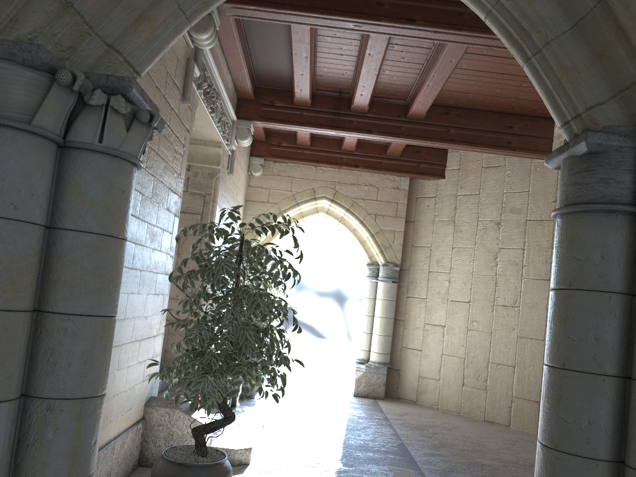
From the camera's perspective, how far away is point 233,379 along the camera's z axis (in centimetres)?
291

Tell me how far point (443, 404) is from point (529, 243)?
86.8 inches

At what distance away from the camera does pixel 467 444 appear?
514cm

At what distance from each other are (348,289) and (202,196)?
433 centimetres

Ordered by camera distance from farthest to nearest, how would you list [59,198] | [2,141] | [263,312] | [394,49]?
1. [394,49]
2. [263,312]
3. [59,198]
4. [2,141]

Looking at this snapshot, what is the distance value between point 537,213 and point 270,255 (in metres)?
4.54

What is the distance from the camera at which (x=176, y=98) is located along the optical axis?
345cm

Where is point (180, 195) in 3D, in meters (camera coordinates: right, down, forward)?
(-0.95, -0.48, 3.82)

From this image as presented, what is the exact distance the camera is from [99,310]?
157 cm

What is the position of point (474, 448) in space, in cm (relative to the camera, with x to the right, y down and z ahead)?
(142, 168, 502)

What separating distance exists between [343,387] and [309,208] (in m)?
2.55

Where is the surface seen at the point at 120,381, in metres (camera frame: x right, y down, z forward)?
(-1.07, 0.64, 2.99)

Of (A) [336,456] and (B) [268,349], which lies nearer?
(B) [268,349]

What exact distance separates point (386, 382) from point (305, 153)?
3.24 m

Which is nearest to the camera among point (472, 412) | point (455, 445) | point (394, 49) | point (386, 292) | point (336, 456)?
point (336, 456)

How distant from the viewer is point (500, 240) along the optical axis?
258 inches

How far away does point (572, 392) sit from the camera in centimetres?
156

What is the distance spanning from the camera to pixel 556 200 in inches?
242

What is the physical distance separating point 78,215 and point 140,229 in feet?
5.04

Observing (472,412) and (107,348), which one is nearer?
(107,348)

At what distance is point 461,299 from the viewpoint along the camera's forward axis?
680 centimetres

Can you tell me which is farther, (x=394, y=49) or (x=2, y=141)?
(x=394, y=49)

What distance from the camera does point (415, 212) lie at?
7.44 meters
